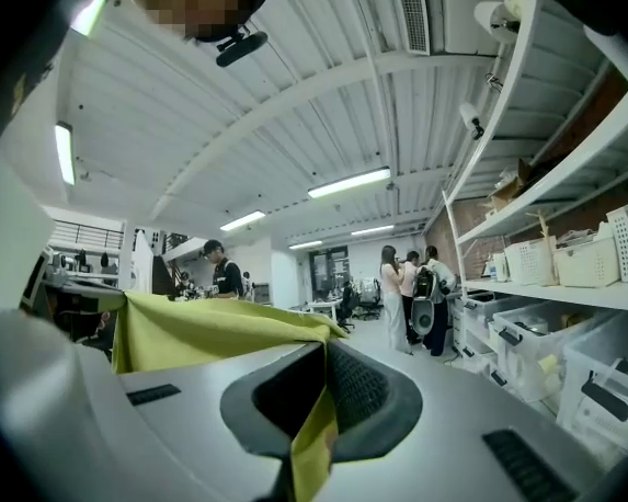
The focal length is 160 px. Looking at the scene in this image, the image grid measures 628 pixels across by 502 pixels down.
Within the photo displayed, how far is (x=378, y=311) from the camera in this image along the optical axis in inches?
191.45

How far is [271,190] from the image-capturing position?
296.9 cm

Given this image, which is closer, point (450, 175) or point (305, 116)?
point (305, 116)

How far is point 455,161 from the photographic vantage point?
2066mm

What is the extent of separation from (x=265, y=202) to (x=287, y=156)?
4.609 ft

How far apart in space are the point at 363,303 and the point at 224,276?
3989mm

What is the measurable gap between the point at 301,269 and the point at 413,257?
397.1cm

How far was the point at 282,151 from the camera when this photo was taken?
81.62 inches

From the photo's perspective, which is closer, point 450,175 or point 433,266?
point 433,266

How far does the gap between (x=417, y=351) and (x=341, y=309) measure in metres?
1.910

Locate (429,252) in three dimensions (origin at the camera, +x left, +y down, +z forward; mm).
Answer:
(-1638, 10, 2048)

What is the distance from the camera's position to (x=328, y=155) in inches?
86.02

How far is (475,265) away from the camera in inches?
75.99

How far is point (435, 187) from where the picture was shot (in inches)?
115.82

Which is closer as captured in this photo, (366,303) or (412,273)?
(412,273)

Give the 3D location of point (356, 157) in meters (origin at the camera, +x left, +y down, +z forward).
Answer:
(-0.609, -1.393, 2.225)

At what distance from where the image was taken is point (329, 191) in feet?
7.947

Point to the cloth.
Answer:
[312, 442]
